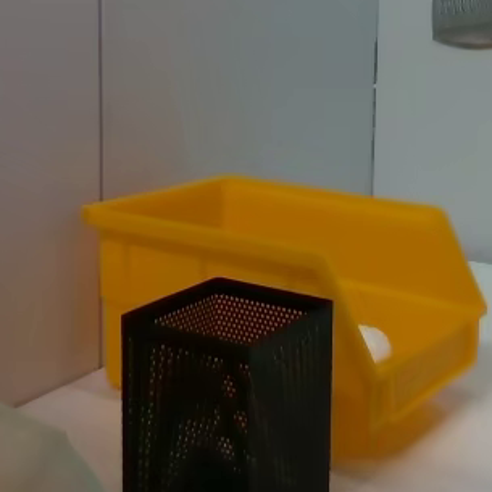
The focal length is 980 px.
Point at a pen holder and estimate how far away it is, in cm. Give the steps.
Position in the image: (226, 389)
Endpoints: (121, 389), (331, 389)
Span in the image = 331 - 121 = 210 px
True span ≈ 9.7 cm
Depth = focal length * true span / span in the image = 980 * 9.7 / 210 = 45.3 cm
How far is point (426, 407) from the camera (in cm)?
62.4
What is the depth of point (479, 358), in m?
0.71
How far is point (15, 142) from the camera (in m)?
0.58
